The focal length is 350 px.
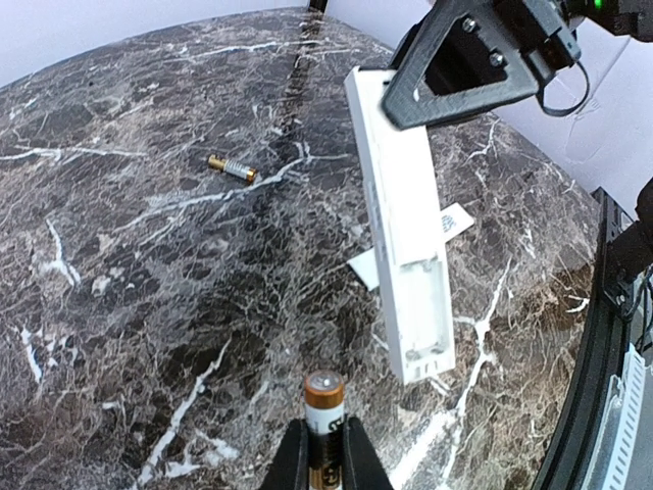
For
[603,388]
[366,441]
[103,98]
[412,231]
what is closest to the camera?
[366,441]

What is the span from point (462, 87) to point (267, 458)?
9.33 inches

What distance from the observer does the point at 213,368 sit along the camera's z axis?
198 mm

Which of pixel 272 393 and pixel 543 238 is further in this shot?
pixel 543 238

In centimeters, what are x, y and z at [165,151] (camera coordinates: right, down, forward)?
(-13.9, -8.6, 29.1)

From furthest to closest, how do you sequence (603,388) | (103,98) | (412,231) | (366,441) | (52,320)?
(103,98) > (603,388) > (52,320) > (412,231) > (366,441)

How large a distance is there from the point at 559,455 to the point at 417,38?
1.035 feet

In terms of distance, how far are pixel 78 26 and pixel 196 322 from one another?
48.4 cm

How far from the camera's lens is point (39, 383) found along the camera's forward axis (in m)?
0.16

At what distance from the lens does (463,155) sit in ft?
1.34

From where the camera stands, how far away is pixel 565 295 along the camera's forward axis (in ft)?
1.02

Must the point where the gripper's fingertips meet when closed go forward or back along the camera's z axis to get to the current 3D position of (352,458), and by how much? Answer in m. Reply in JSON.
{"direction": "back", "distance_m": 0.024}

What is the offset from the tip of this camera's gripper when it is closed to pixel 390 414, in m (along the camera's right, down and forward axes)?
(0.044, 0.055, 0.113)

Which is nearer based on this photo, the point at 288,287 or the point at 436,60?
the point at 436,60

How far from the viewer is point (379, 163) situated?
14.6 cm

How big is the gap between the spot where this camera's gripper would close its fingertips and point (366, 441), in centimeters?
2.0

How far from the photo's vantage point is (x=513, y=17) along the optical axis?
12.5 centimetres

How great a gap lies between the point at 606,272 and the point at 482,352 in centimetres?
27.0

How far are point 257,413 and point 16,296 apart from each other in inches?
7.42

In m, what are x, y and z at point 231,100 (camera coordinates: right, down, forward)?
(-0.096, -0.161, 0.356)

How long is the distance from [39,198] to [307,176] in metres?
0.24

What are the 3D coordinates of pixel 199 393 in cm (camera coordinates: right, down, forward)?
(-7.0, 8.7, 18.7)

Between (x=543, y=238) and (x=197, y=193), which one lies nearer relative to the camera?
(x=197, y=193)

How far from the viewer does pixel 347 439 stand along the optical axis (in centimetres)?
7.7

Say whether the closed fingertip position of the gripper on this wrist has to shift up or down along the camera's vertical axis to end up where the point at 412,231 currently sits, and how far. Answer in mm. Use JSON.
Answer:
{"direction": "up", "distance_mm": 61}

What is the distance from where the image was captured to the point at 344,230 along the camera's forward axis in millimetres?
286

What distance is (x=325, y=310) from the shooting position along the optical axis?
240mm
